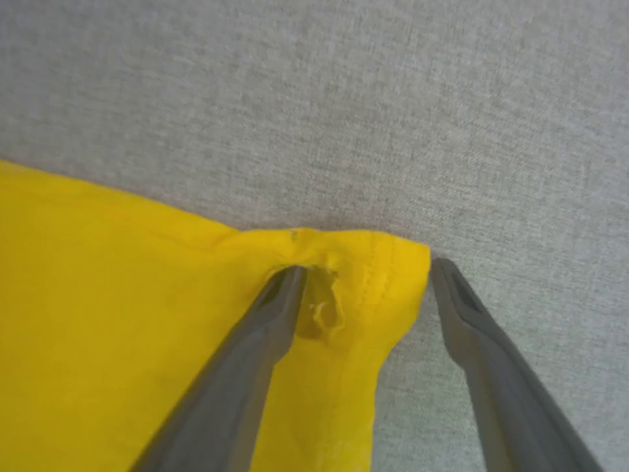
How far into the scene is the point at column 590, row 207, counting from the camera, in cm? 9.7
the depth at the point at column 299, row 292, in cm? 9.0
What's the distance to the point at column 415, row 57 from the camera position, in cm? 9.3
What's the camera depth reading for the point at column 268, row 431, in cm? 9.7
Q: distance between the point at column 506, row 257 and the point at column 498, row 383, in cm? 5.0
